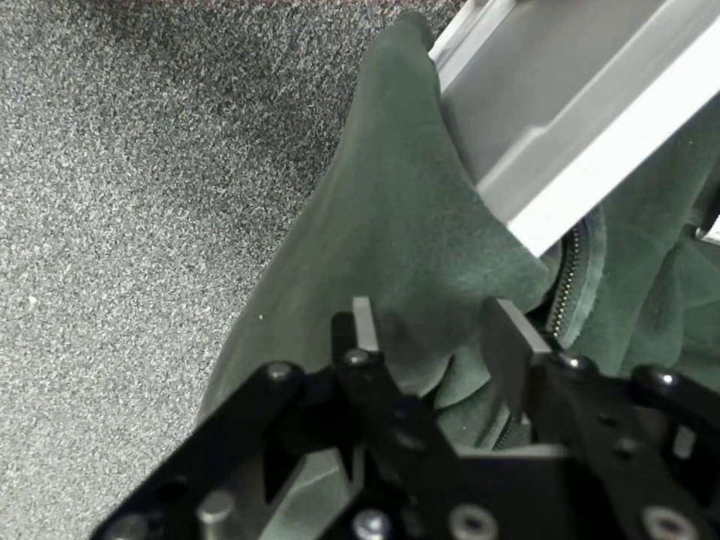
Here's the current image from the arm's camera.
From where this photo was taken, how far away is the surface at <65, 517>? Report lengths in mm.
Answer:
1408 mm.
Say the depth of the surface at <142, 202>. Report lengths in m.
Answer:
0.964 m.
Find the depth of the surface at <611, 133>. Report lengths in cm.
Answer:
15.4 cm.
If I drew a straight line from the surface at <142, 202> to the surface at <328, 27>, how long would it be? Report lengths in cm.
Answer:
47.3 cm.
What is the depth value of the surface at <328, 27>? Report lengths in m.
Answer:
0.808 m.
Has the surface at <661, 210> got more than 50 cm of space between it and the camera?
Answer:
No.
